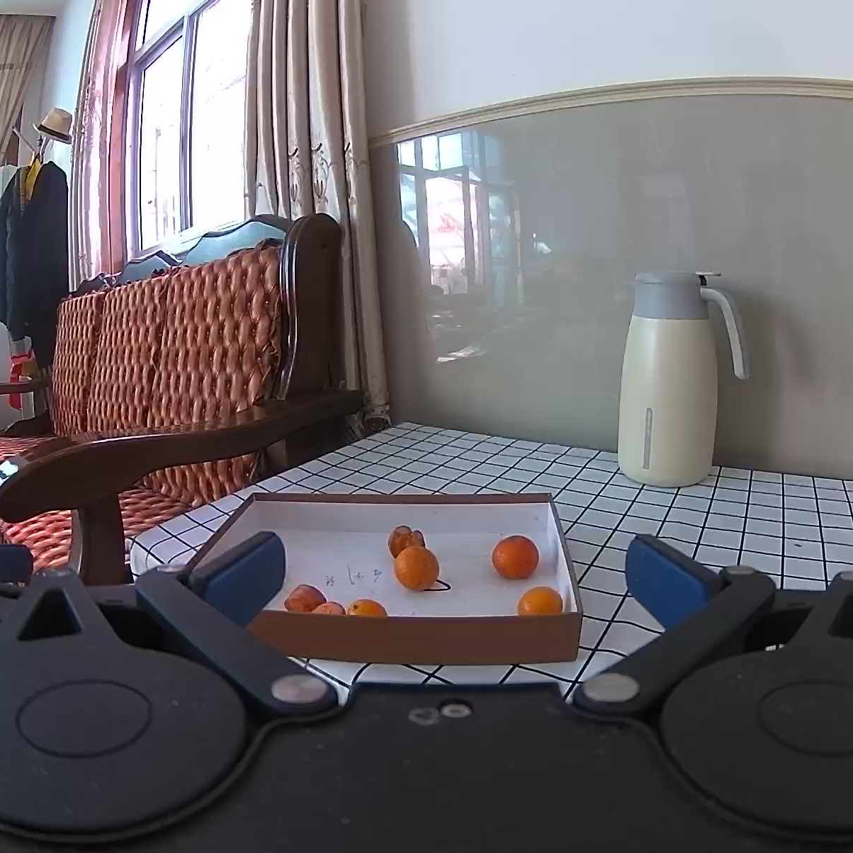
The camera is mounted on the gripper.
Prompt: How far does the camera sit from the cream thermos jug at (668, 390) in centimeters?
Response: 62.5 cm.

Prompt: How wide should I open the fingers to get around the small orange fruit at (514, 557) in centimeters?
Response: 4.3 cm.

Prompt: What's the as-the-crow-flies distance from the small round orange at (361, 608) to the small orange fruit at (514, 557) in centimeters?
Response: 15.0 cm.

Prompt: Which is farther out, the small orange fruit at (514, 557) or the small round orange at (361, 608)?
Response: The small orange fruit.

